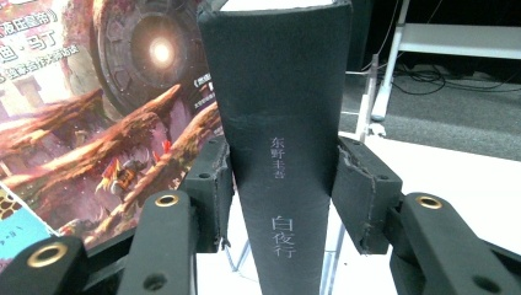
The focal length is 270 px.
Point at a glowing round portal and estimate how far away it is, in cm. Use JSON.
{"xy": [161, 49], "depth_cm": 19.5}
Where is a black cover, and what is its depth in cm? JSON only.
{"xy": [275, 49], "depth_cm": 6.8}
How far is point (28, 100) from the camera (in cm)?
13.5
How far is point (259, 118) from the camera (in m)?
0.080
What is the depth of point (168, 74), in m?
0.204
